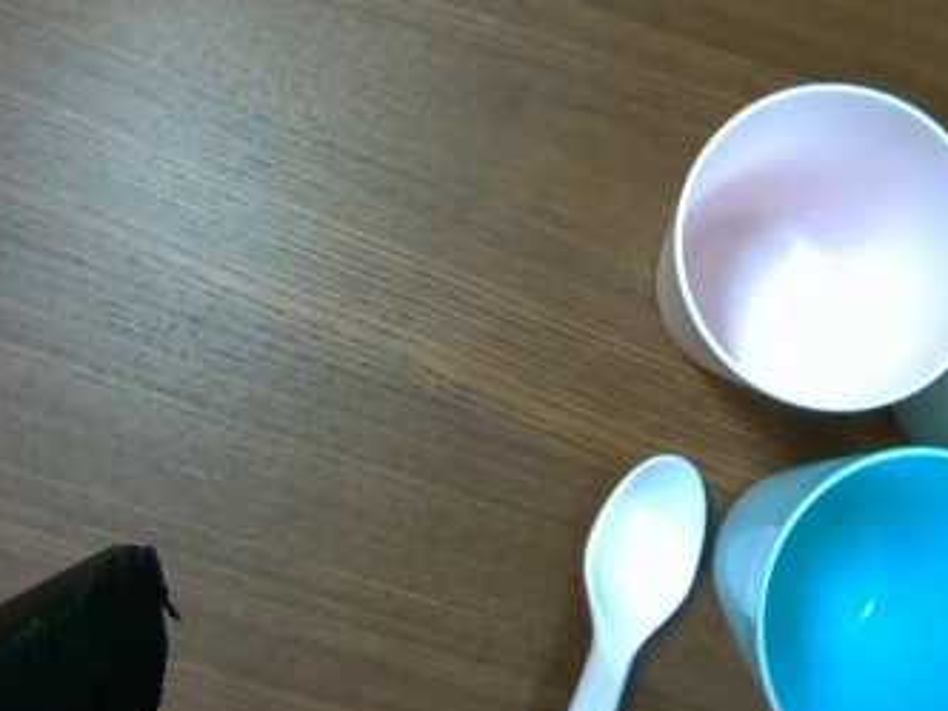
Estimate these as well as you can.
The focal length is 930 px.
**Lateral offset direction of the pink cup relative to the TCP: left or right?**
Right

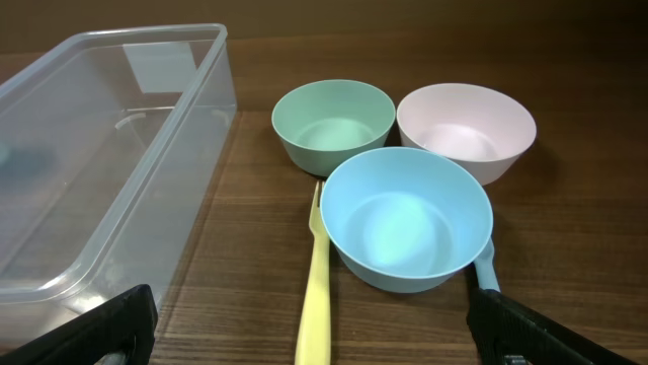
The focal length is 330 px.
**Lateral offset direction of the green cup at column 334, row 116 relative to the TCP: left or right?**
Right

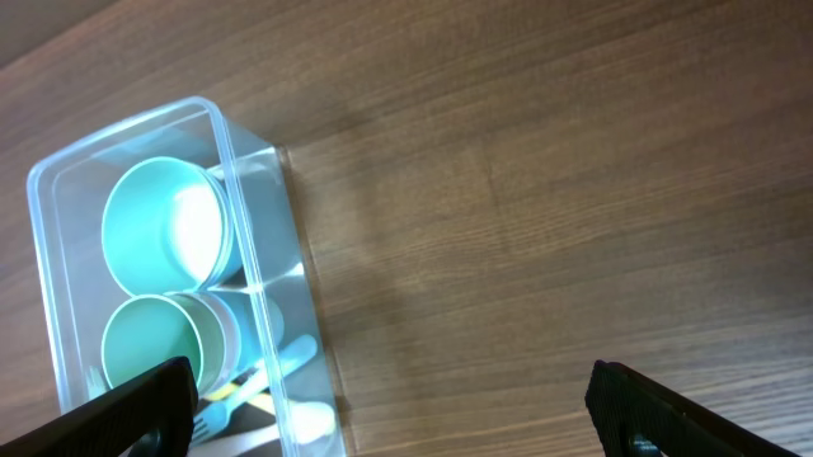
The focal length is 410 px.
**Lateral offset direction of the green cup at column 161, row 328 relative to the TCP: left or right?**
Left

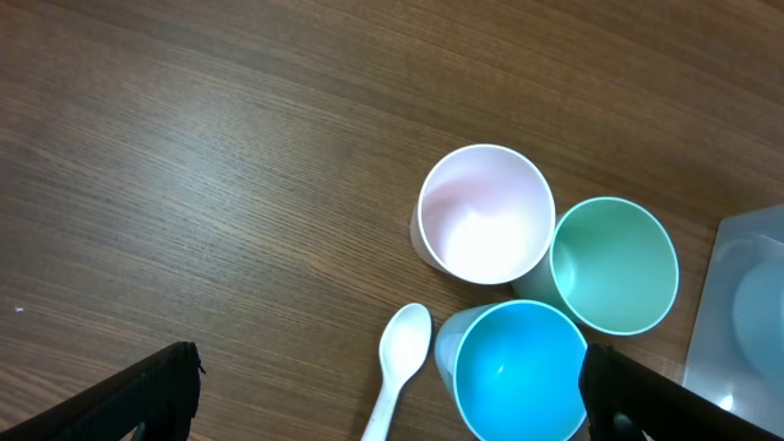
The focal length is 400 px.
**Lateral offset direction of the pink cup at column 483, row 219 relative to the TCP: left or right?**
Right

